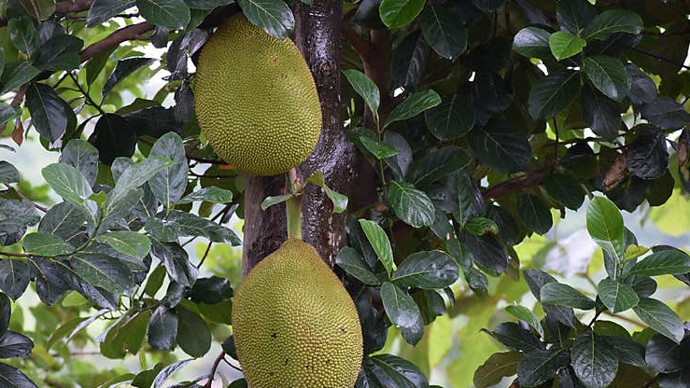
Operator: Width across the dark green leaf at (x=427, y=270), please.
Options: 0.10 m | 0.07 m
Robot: 0.07 m
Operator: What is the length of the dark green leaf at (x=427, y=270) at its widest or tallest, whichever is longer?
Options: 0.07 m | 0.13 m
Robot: 0.13 m
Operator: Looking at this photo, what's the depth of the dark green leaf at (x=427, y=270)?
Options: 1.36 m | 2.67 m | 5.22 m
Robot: 2.67 m
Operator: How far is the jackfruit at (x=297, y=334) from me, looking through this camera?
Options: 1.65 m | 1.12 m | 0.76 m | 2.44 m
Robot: 2.44 m
